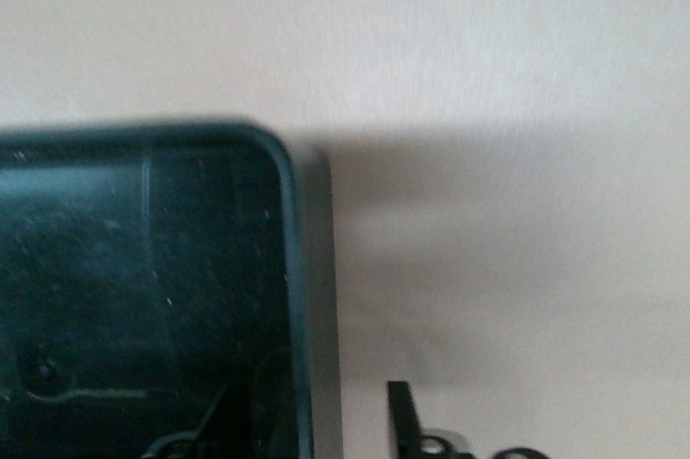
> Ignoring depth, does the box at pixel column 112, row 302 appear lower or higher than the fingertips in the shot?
higher
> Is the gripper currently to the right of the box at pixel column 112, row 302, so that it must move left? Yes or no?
yes
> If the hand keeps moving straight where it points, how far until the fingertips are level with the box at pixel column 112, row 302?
approx. 0.047 metres
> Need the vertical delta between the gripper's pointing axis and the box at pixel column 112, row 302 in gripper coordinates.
up by 0.023 metres
